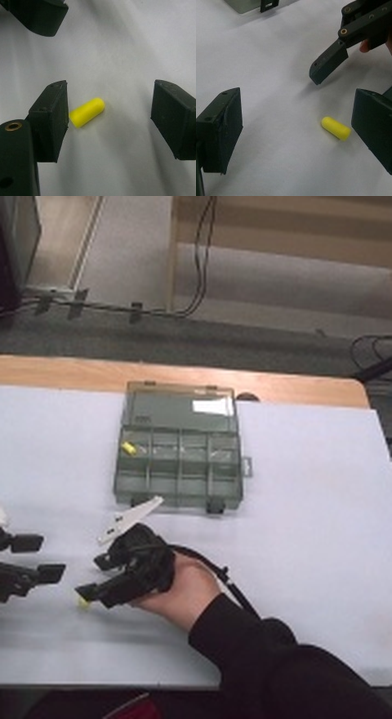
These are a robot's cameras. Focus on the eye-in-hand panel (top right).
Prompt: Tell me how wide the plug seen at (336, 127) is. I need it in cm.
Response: about 1.1 cm

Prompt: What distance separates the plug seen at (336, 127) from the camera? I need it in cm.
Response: about 15.2 cm

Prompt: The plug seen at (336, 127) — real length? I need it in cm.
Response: about 2.6 cm

